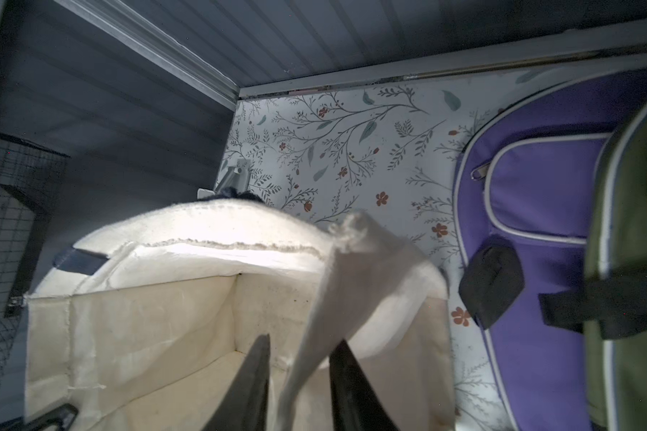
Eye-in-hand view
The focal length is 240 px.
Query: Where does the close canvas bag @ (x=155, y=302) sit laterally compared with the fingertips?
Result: My estimate is 16.9cm to the left.
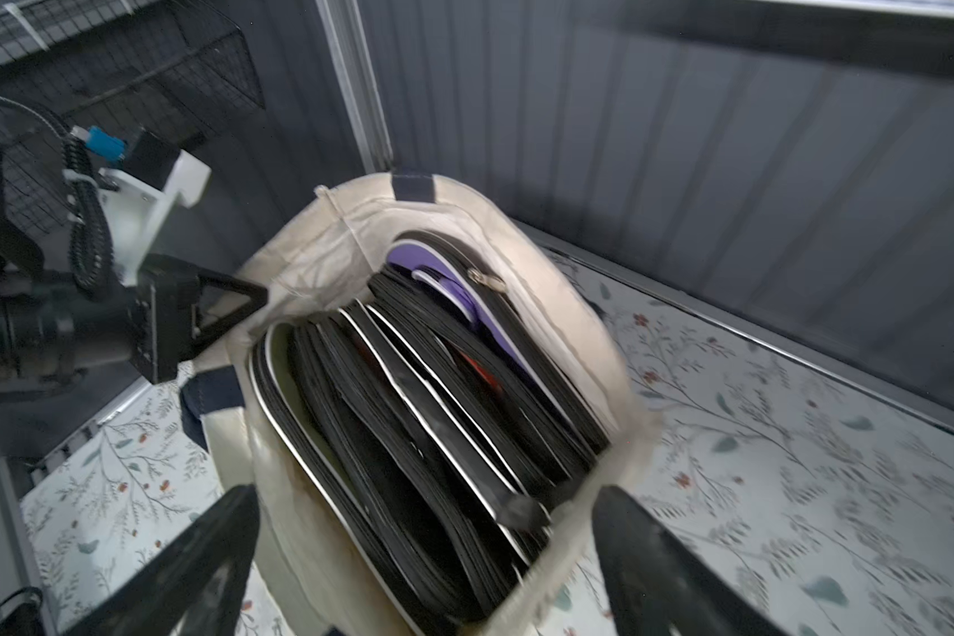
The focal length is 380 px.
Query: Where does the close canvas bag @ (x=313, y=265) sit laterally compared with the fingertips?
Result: My estimate is 11.1cm to the left.
